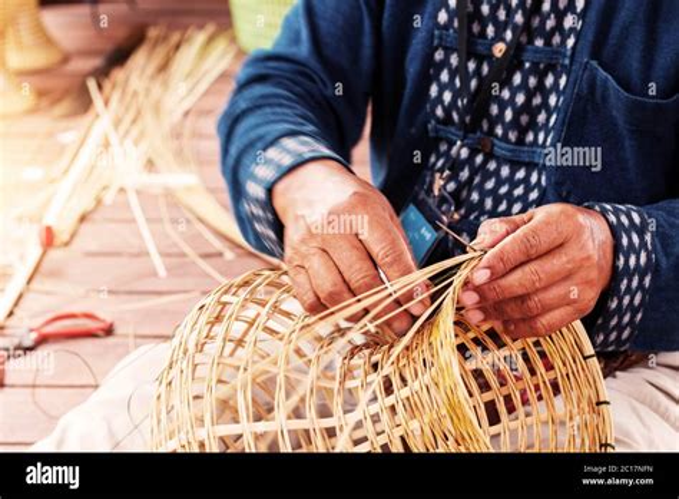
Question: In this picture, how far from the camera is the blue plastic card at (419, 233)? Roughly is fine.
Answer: Around 1.4 m

